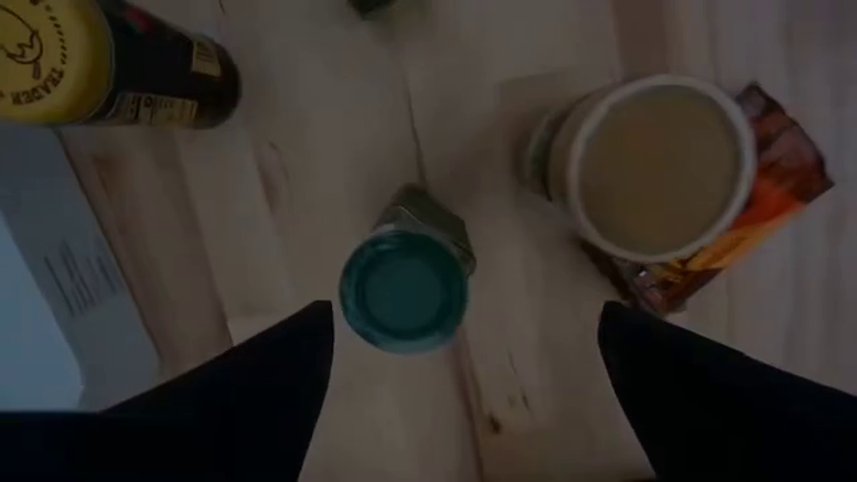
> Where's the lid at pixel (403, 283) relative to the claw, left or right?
Left
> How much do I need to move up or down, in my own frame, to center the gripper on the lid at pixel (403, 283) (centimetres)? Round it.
Up by 1 centimeter
